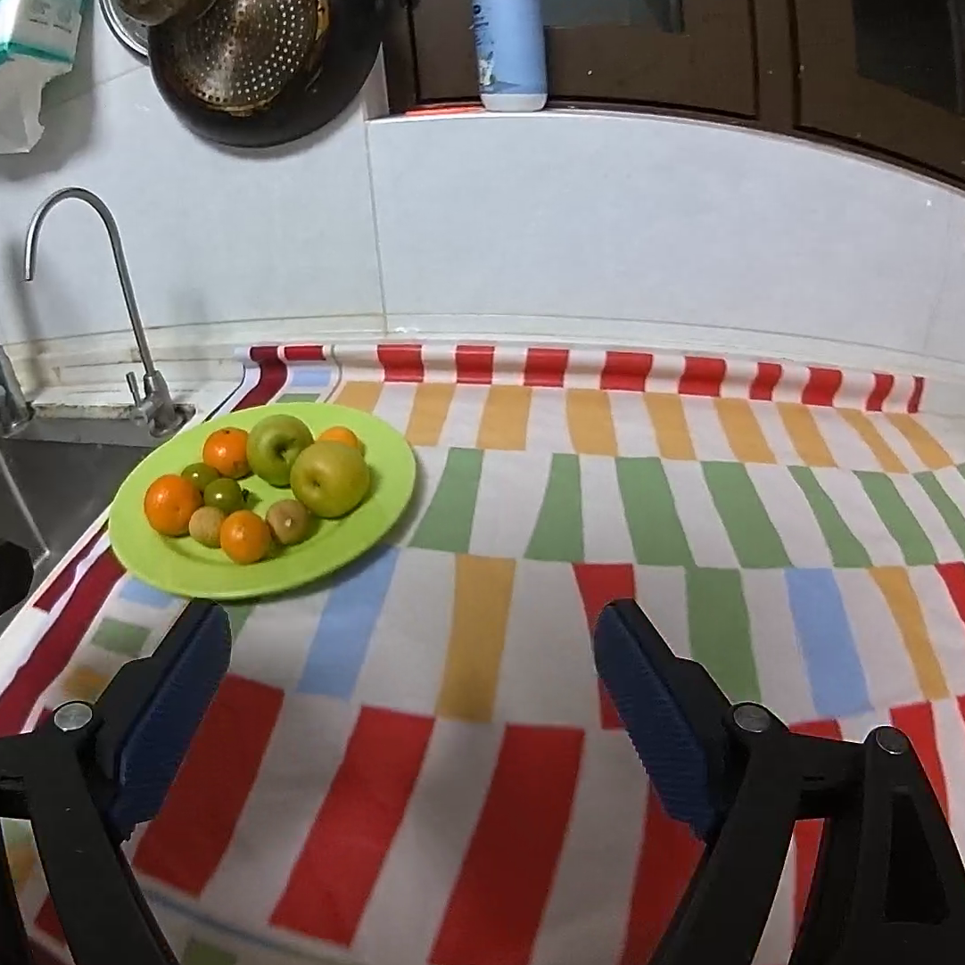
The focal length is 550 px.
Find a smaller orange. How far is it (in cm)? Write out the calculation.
Pixel: (243, 531)
Endpoints: (225, 518), (263, 556)
Size in pixels = sqrt((263 - 225)^2 + (556 - 518)^2) = 54 px
True size ≈ 3.2 cm
Depth = focal length * true size / size in pixels = 550 * 3.2 / 54 = 32.6 cm
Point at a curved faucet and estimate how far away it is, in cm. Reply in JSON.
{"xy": [153, 406], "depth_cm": 49.8}
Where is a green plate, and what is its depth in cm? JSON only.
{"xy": [183, 567], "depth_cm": 31.0}
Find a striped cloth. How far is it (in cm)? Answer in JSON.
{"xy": [411, 793], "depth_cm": 20.2}
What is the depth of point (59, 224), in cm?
52.6
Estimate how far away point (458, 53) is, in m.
0.42
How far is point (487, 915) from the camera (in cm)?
15.2
